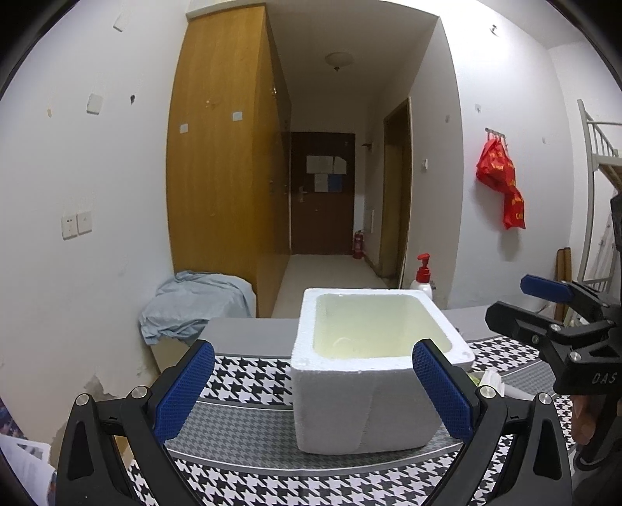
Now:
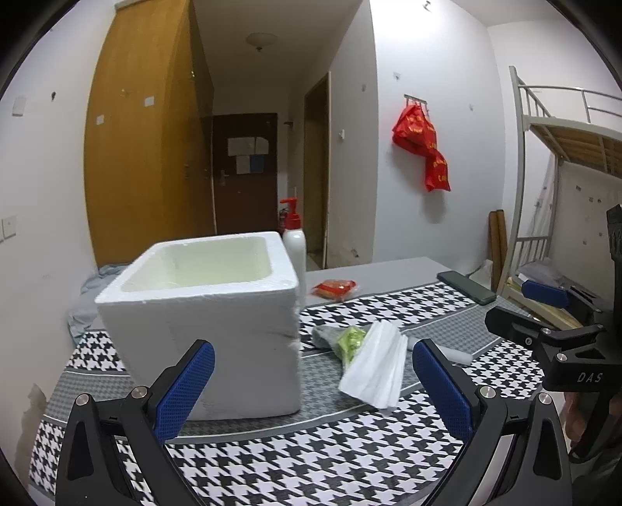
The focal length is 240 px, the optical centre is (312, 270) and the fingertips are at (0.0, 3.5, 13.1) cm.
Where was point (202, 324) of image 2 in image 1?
[404, 392]
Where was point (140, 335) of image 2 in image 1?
[338, 397]
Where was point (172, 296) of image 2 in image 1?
[387, 367]
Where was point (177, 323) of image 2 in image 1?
[382, 392]
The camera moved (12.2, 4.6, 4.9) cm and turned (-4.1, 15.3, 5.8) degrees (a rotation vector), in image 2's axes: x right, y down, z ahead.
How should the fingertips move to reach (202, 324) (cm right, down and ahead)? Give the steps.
Same point in image 1: (404, 392)
Lens distortion: too large to triangulate
Estimated depth ≈ 16.3 cm
Right of the camera ≈ -8.3 cm
Down from the camera ≈ 4.0 cm
Offset = (right, down, depth) − fingertips = (-8.3, 4.0, 16.3) − (0.0, 3.5, 13.1) = (-8.3, 0.5, 3.2) cm
Between the fingers? no
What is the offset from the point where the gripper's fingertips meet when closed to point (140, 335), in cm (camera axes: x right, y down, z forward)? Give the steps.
Same point in image 1: (338, 397)
Lens distortion: too large to triangulate
Estimated depth ≈ 15.3 cm
Right of the camera ≈ -14.1 cm
Down from the camera ≈ 5.3 cm
Offset = (right, down, depth) − fingertips = (-14.1, 5.3, 15.3) − (0.0, 3.5, 13.1) = (-14.1, 1.8, 2.2) cm
Between the fingers? no
